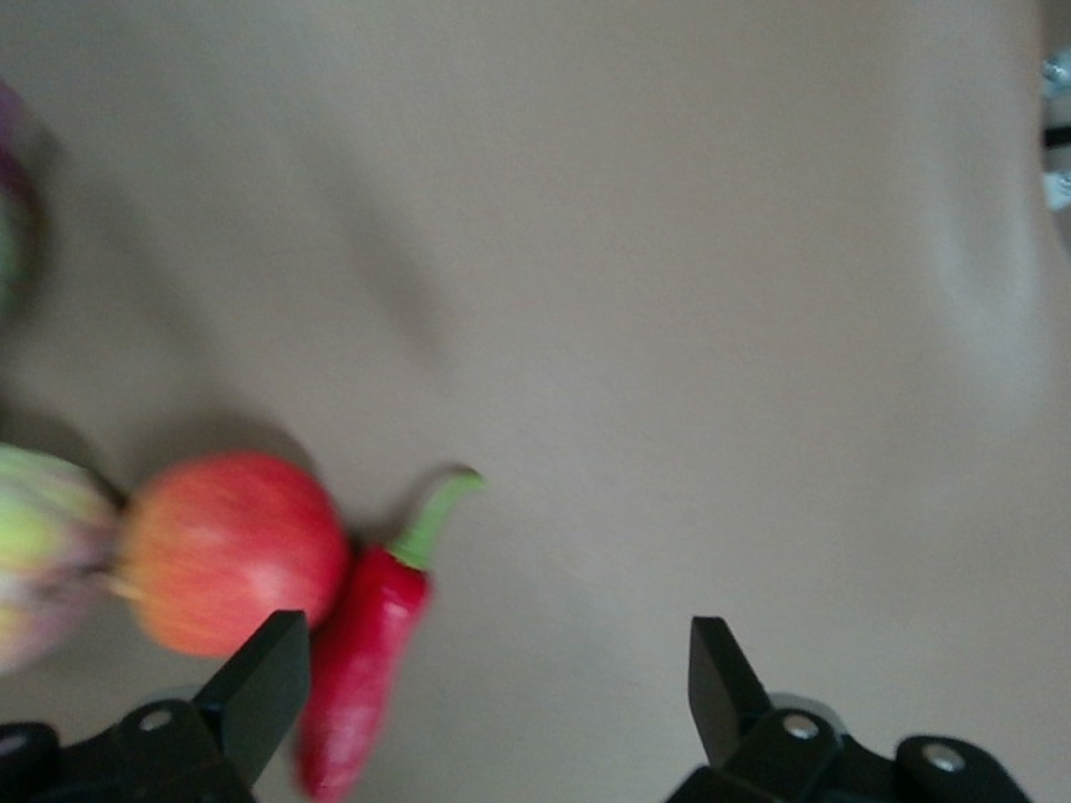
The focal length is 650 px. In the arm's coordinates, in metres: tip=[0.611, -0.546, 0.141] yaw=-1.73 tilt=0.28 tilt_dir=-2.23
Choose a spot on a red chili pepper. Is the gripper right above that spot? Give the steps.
Red chili pepper: at (358, 644)
Where the gripper would land: (441, 476)
Error right in the picture ≈ -0.041 m
Error up in the picture ≈ -0.058 m
Picture right, in the arm's axes = (cos(yaw), sin(yaw)) = (cos(-1.73), sin(-1.73)) = (-0.159, -0.987)
Picture up, in the arm's axes = (-sin(yaw), cos(yaw)) = (0.987, -0.159)
Move = error right × picture right + error up × picture up = -0.041 × (-0.159, -0.987) + (-0.058) × (0.987, -0.159) = (-0.051, 0.050) m
New position = tip + move = (0.611, -0.546) + (-0.051, 0.050) = (0.560, -0.496) m
Distance to move = √((-0.051)² + 0.050²) = 0.071 m
Lined up (within 0.02 m)? 0.071 ≥ 0.02, so no
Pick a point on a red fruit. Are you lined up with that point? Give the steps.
Red fruit: at (231, 536)
Where the gripper would land: (441, 476)
Error right in the picture ≈ -0.078 m
Error up in the picture ≈ 0.007 m (measured in the arm's xy plane; from this camera angle, the point appears below the landing spot)
Picture right, in the arm's axes = (cos(yaw), sin(yaw)) = (cos(-1.73), sin(-1.73)) = (-0.159, -0.987)
Picture up, in the arm's axes = (-sin(yaw), cos(yaw)) = (0.987, -0.159)
Move = error right × picture right + error up × picture up = -0.078 × (-0.159, -0.987) + 0.007 × (0.987, -0.159) = (0.019, 0.076) m
New position = tip + move = (0.611, -0.546) + (0.019, 0.076) = (0.630, -0.470) m
Distance to move = √(0.019² + 0.076²) = 0.078 m
Lined up (within 0.02 m)? 0.078 ≥ 0.02, so no
